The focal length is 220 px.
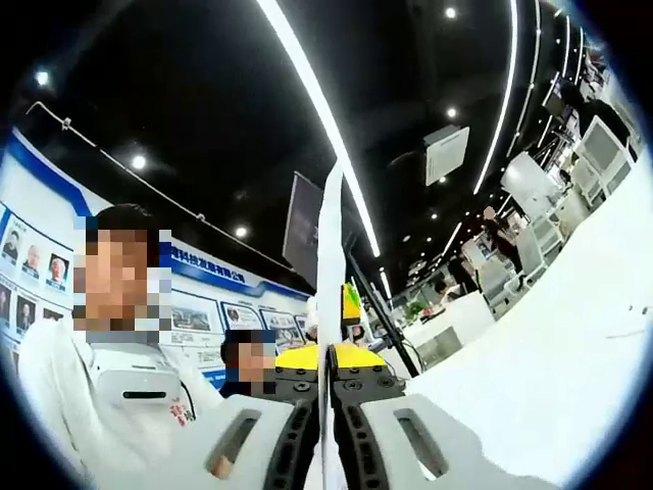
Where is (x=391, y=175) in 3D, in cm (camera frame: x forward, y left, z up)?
(323.8, -104.0, 118.4)

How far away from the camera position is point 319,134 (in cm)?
225.9

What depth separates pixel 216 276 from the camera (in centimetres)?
233.2

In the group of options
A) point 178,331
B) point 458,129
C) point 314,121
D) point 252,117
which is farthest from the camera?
point 458,129

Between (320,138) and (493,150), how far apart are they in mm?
3944

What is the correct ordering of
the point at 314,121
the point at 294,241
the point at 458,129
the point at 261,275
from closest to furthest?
1. the point at 294,241
2. the point at 314,121
3. the point at 458,129
4. the point at 261,275

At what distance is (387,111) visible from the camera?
7.387ft

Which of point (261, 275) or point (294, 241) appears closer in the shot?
point (294, 241)

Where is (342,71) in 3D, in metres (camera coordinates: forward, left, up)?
(1.669, -0.157, 1.827)

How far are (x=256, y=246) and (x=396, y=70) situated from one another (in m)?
3.22

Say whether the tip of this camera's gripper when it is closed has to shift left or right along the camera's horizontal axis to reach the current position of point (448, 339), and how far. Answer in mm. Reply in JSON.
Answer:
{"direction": "right", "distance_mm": 1060}

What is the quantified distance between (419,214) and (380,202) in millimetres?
1460

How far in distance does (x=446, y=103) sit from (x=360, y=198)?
2082mm

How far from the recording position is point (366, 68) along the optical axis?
169.3 centimetres

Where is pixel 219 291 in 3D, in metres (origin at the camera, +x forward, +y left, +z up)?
(2.268, 1.261, -0.511)

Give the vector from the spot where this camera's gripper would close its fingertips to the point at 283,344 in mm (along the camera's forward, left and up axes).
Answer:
(2708, 646, -1338)

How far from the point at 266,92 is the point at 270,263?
9.455 ft

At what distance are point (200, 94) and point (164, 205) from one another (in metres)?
1.32

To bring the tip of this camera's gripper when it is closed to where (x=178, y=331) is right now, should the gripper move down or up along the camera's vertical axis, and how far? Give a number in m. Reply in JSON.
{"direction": "down", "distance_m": 0.646}

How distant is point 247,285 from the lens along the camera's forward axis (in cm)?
289.2

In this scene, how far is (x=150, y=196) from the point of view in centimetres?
175.9

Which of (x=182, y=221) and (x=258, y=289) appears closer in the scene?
(x=182, y=221)

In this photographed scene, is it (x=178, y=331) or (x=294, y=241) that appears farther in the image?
(x=178, y=331)

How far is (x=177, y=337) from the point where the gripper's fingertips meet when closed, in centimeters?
186.9

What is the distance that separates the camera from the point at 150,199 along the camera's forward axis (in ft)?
5.85

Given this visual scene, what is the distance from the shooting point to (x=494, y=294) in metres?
2.17

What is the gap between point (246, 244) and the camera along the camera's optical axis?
3.17 metres
